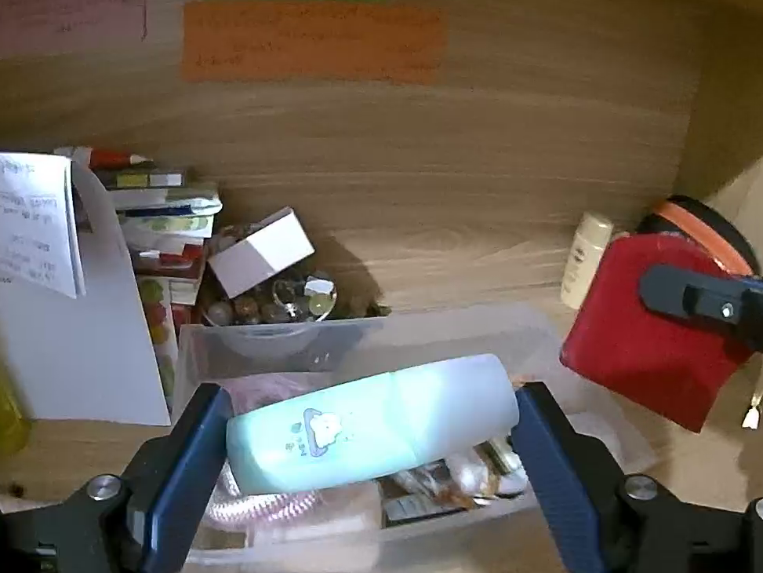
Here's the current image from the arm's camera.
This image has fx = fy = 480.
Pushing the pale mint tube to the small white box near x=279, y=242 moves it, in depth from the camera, farther
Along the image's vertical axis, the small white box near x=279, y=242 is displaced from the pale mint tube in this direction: up.
